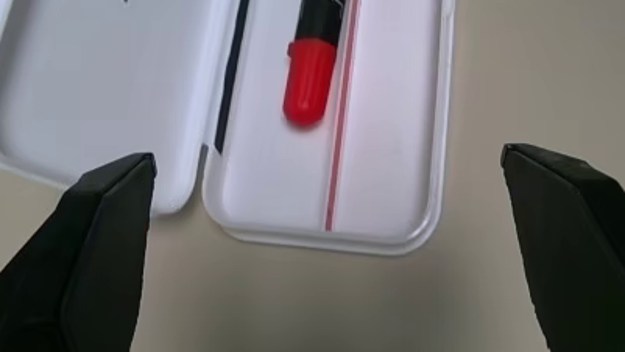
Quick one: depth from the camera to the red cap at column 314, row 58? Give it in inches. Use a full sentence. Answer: The red cap at column 314, row 58 sits about 9 inches away.
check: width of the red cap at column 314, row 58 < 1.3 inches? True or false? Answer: True
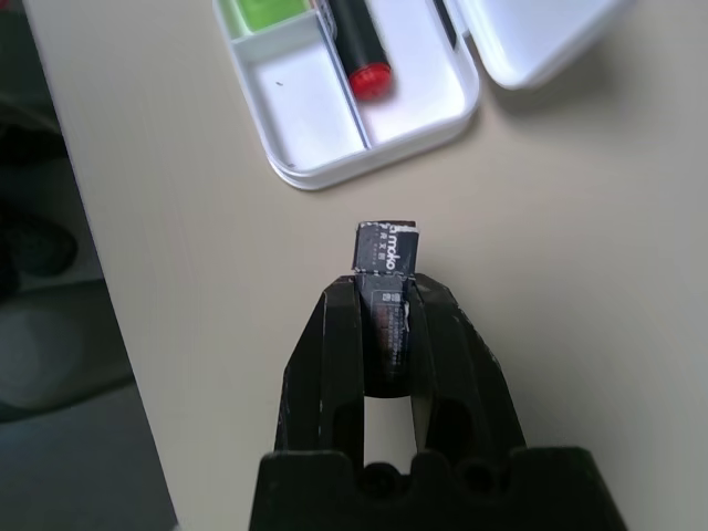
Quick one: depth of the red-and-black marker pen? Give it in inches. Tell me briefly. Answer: The red-and-black marker pen sits about 7 inches away.
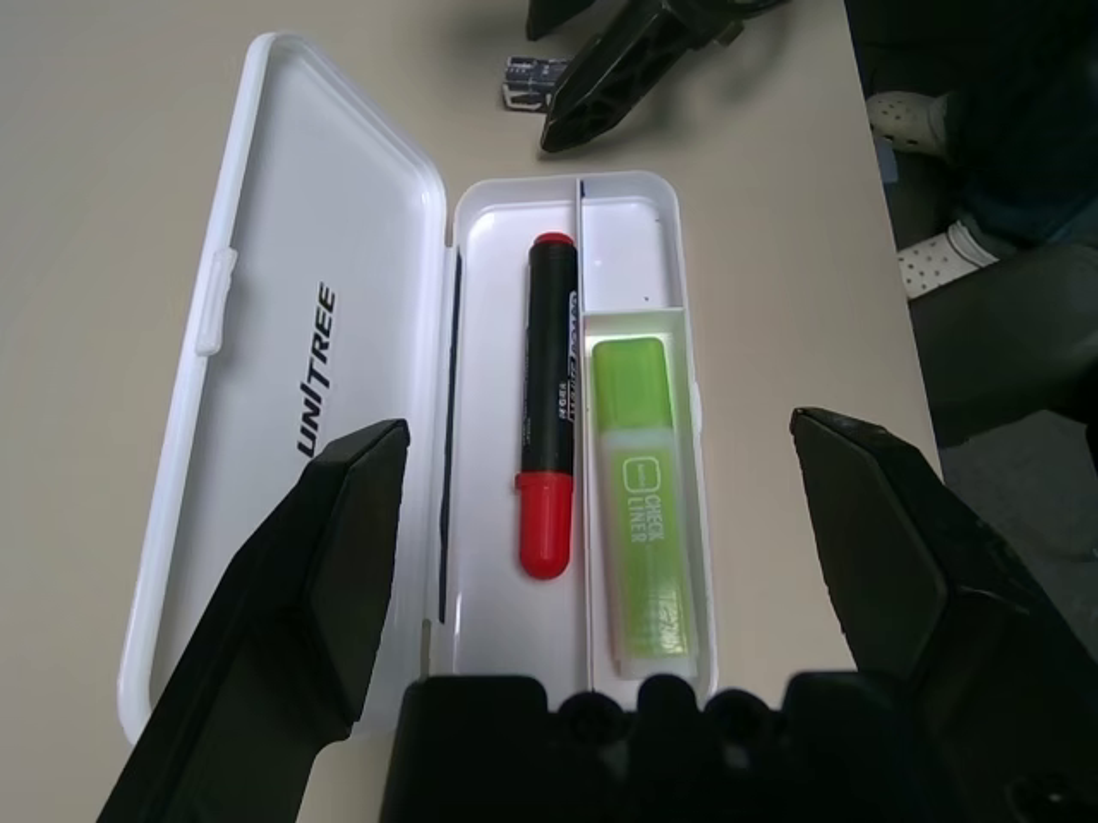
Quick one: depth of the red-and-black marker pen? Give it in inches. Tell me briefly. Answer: The red-and-black marker pen sits about 9 inches away.
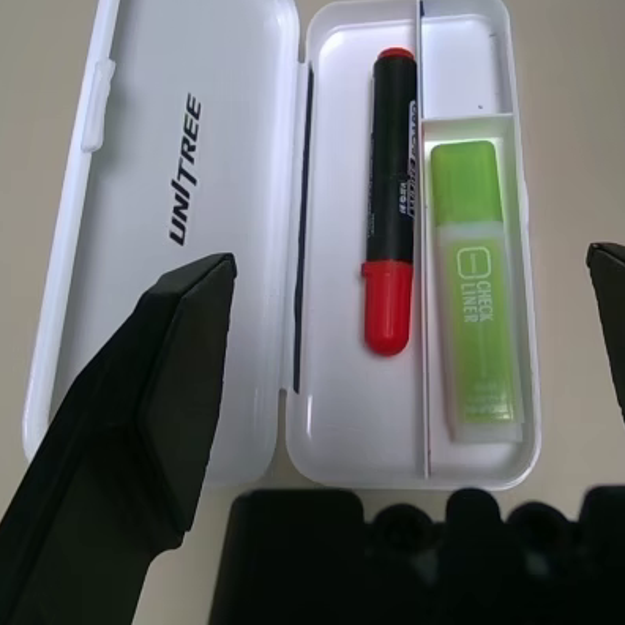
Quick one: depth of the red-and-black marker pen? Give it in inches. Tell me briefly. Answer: The red-and-black marker pen sits about 9 inches away.
